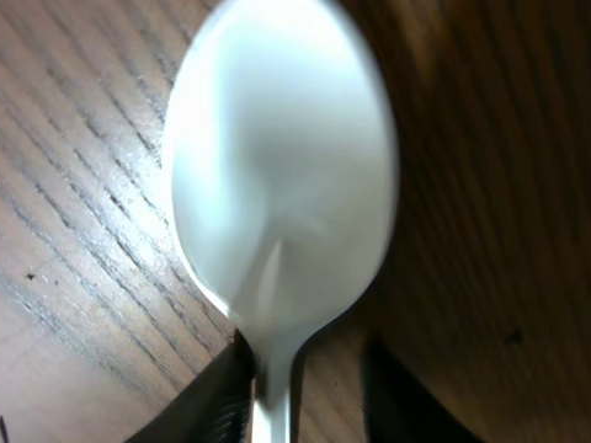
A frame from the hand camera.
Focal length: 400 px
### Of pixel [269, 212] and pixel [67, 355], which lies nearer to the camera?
Pixel [269, 212].

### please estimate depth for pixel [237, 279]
About 81 millimetres.

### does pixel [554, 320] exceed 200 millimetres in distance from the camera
No.

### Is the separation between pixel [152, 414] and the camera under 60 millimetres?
No.

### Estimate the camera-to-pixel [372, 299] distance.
About 87 millimetres.

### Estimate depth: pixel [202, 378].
About 73 millimetres.

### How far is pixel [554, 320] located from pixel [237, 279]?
About 70 millimetres.

